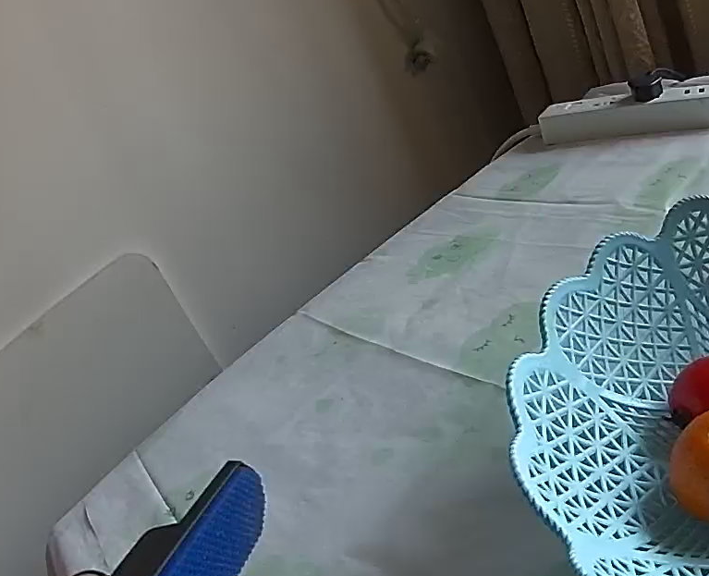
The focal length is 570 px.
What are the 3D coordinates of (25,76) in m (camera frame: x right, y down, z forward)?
(-0.376, -0.227, 0.521)

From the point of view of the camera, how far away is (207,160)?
65.6cm

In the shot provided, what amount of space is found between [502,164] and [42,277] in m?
0.503

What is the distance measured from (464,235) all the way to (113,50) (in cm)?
46.1

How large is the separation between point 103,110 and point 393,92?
0.403m

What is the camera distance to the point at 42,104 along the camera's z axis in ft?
1.765

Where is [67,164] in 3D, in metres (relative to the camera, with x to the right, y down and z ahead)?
(-0.325, -0.135, 0.566)

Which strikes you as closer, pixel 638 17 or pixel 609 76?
pixel 638 17

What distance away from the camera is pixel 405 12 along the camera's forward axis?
76.6 cm

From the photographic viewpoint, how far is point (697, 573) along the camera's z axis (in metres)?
0.125

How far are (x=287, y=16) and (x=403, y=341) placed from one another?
53.4cm

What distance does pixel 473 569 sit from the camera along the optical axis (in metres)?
0.181

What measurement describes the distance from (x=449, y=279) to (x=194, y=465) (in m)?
0.197

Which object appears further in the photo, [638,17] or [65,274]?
[638,17]

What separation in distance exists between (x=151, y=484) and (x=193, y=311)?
0.376 metres

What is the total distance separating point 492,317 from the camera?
30.6cm

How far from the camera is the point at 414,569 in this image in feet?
0.629

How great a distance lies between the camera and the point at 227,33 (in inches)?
25.30

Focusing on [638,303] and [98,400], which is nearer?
[638,303]

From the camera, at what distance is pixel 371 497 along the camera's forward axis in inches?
9.20

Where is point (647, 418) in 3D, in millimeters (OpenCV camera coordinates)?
(106, 48, 185)

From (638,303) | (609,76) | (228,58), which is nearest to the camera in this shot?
(638,303)

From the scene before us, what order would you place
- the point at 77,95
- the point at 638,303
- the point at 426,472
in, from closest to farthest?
1. the point at 638,303
2. the point at 426,472
3. the point at 77,95
